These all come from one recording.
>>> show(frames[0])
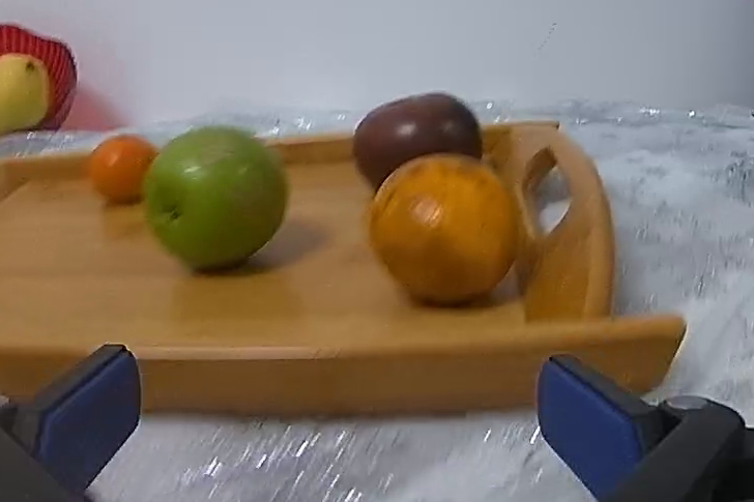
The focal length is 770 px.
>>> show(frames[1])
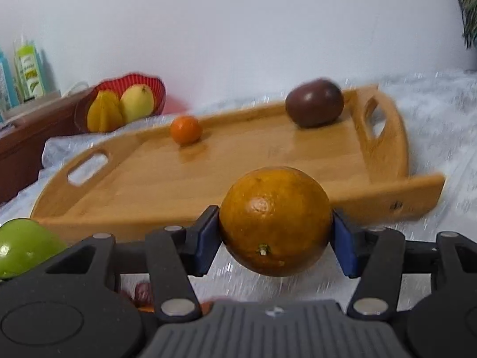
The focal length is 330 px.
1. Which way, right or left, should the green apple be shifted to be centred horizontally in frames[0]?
Right
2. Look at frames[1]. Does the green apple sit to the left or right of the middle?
Left
